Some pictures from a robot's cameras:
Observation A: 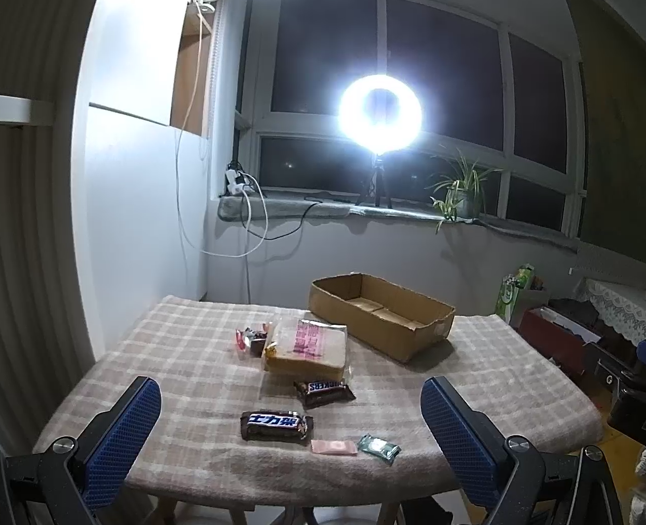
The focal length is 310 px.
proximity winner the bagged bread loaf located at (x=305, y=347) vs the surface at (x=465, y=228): the bagged bread loaf located at (x=305, y=347)
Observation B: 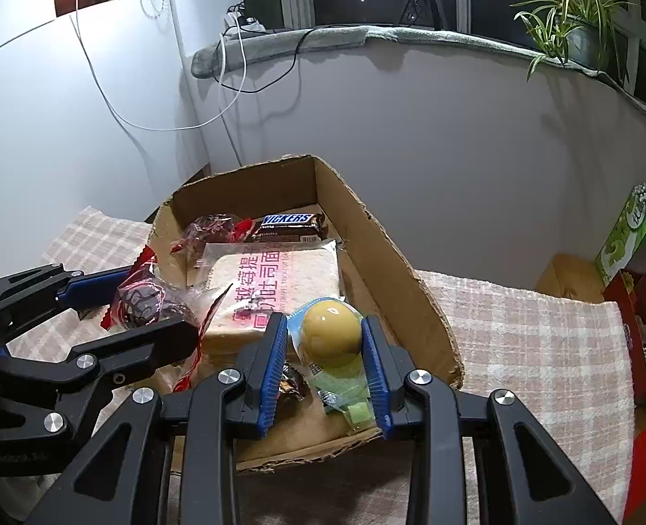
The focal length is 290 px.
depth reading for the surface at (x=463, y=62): 36 cm
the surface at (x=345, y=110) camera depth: 52 cm
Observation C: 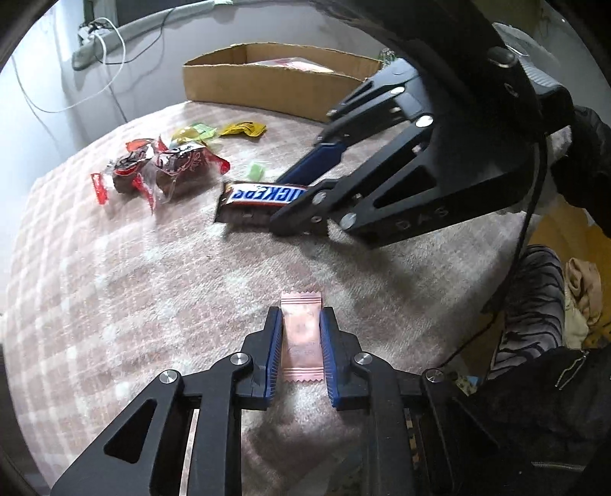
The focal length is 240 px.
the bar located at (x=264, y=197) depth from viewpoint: 14 cm
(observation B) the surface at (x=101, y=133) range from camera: 40 cm
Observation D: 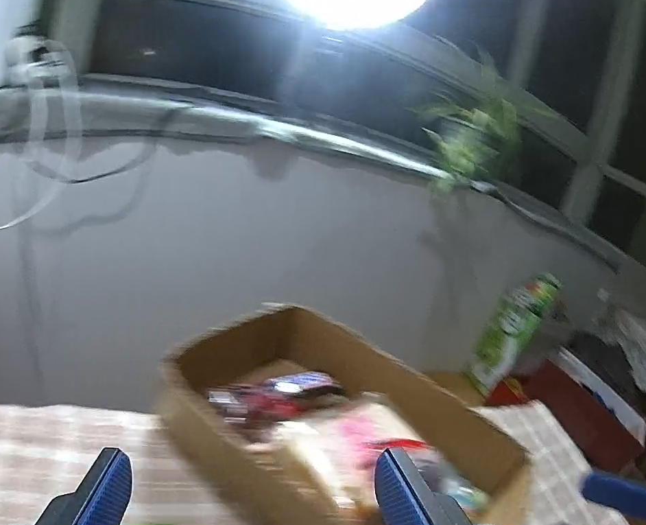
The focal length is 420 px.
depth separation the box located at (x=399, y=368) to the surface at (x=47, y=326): 25 cm
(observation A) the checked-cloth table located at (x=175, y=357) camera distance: 41 cm
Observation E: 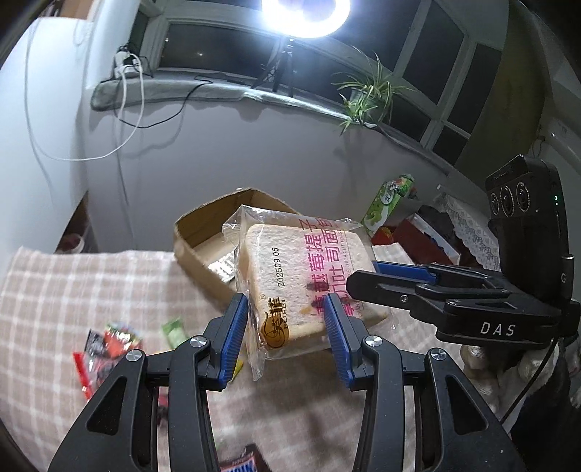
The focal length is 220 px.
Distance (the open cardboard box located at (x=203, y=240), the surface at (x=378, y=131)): 70 cm
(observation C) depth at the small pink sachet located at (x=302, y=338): 11 cm
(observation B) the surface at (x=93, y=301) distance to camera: 11 cm
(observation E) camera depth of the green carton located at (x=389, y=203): 85 cm
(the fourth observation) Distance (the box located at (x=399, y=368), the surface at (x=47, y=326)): 58 cm
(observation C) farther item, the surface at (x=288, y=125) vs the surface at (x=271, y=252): the surface at (x=288, y=125)
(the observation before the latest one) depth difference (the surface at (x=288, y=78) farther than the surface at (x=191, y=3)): 21 cm
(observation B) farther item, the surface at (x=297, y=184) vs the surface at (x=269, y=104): the surface at (x=269, y=104)
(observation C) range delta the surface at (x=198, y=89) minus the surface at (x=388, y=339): 12 cm
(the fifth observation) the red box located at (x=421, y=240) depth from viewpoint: 75 cm
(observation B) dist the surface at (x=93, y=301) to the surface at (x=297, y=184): 23 cm
